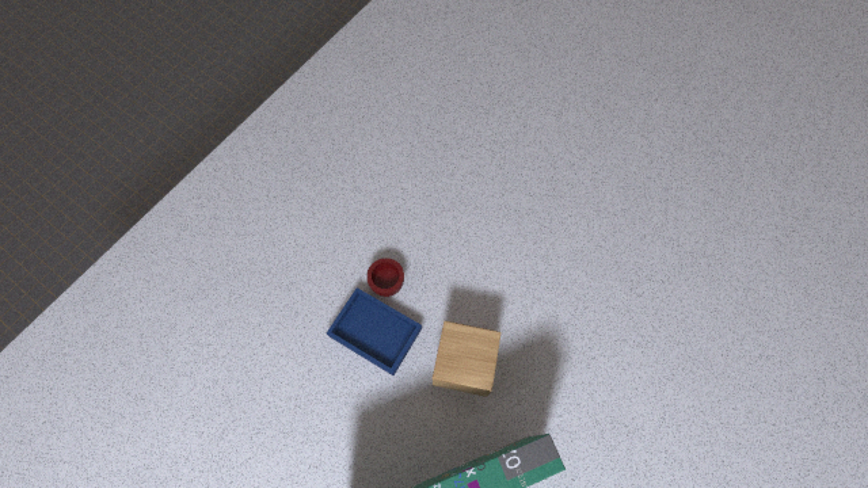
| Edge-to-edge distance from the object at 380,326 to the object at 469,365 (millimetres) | 23 |
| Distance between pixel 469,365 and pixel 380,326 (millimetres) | 112 |
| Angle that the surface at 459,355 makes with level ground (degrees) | 0 |
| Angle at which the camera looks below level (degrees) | 68 |
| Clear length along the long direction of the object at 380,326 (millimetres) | 71 |
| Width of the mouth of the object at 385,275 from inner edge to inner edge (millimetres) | 29 |
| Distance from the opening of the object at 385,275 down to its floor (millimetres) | 16 |
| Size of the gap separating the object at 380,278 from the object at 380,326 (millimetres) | 6 |
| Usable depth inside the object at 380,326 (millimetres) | 11 |
